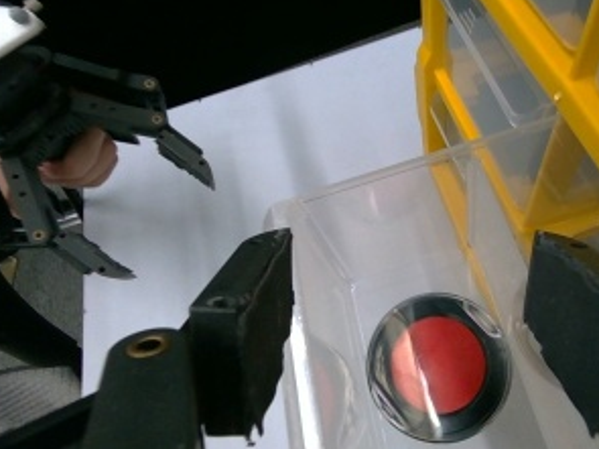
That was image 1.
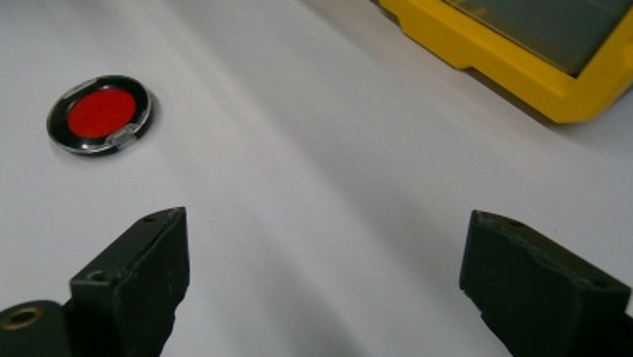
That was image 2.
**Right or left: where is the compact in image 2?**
Left

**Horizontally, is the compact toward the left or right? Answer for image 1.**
Right

